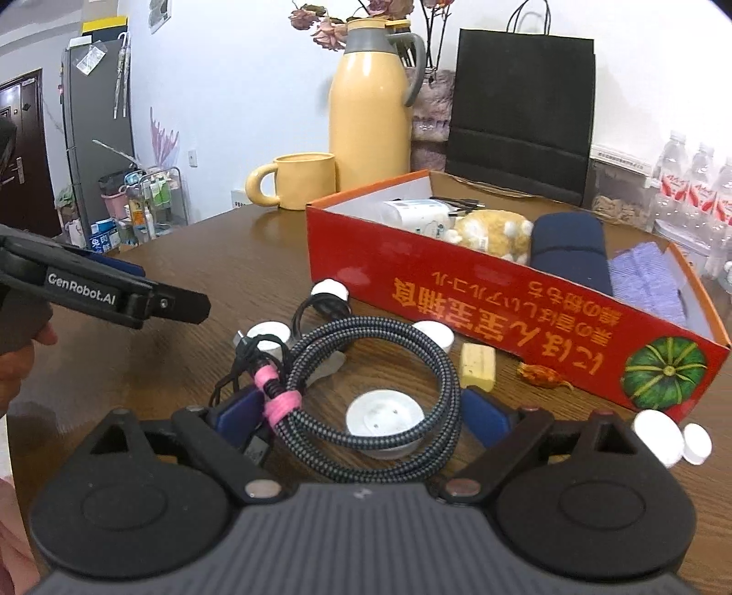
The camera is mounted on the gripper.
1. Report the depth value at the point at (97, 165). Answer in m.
around 1.80 m
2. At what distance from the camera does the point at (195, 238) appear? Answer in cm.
around 41 cm
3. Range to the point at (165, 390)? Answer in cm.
around 19 cm
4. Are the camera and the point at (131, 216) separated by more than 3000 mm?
no
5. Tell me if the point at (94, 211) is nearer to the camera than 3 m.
yes
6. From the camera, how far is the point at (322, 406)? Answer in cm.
around 19 cm
